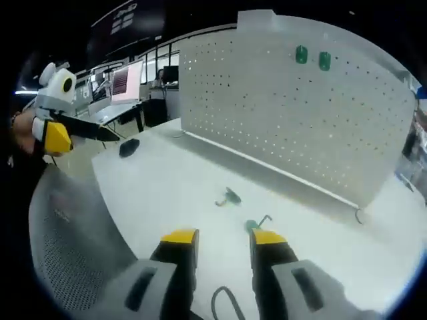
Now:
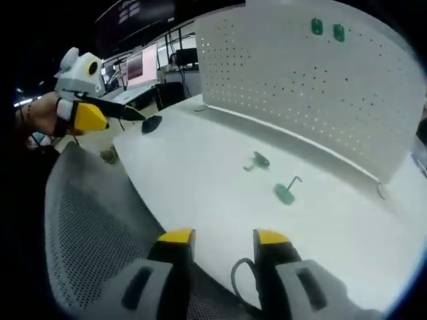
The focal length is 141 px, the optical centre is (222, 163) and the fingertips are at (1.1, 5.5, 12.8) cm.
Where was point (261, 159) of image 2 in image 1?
[233, 195]
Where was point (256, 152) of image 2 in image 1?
[228, 188]
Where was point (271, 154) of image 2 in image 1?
[244, 189]
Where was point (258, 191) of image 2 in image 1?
[229, 227]
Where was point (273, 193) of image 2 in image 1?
[244, 229]
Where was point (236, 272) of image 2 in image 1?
[215, 300]
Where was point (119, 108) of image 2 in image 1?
[94, 128]
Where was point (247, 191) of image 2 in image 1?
[217, 227]
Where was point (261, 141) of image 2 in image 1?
[234, 173]
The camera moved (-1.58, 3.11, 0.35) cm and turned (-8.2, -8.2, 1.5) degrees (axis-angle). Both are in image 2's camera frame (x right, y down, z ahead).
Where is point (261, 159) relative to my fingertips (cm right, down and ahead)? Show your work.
In image 1: (233, 195)
Lens distortion: small
With the camera's turn undone = (233, 195) rotated by (8.2, 8.2, -1.5) degrees = (254, 174)
Parallax in y = 174 - 159 = 15 px
Pixels from centre = 174 - 163 = 11 px
Depth = (focal length · move down - pixels from centre · move ahead) / parallax = (141 · 3.11 - 11 · 0.35) / 15 = (438.51 - 3.85) / 15 = 434.66 / 15 = 29.0 cm
Right of the camera ≈ 8.3 cm
Down from the camera ≈ -0.9 cm
Offset = (right, down, depth) - fingertips = (8.3, -0.9, 29.0) - (1.1, 5.5, 12.8) = (7.2, -6.4, 16.2) cm
If I closed now, would that point be between the fingertips? no
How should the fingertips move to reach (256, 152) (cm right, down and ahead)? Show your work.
In image 1: (228, 188)
Lens distortion: too large to triangulate
Depth by eye ≈ 30.5 cm
Right of the camera ≈ 7.5 cm
Down from the camera ≈ -2.5 cm
Offset = (right, down, depth) - fingertips = (7.5, -2.5, 30.5) - (1.1, 5.5, 12.8) = (6.4, -8.0, 17.7) cm
If I closed now, would that point be between the fingertips? no
